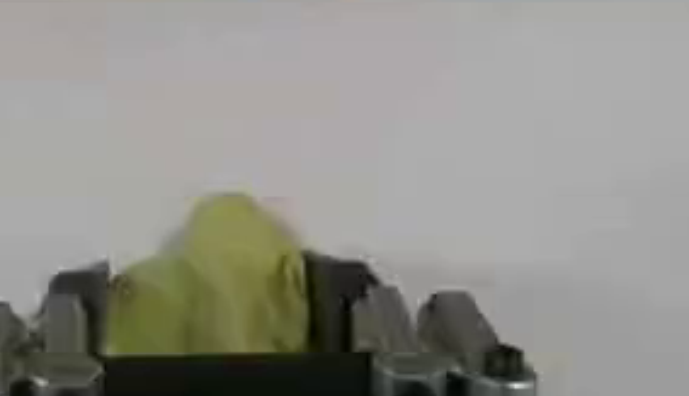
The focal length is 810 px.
the point at 146,273 depth (from camera) (centimetres) = 22.3
more distant: the point at 73,1 or the fabric at 221,273 = point at 73,1
the point at 76,20 observed depth (centimetres) = 32.5
depth margin the point at 209,3 over the point at 251,166 (centimetres) = 7.3
Distance (the fabric at 221,273, the point at 146,273) (centimetres) = 2.1
the point at 462,66 z-depth (centimetres) = 31.3
the point at 146,108 z distance from camera (centimetres) = 28.5
spatial distance the point at 209,3 to the point at 76,20 (centimetres) = 5.8
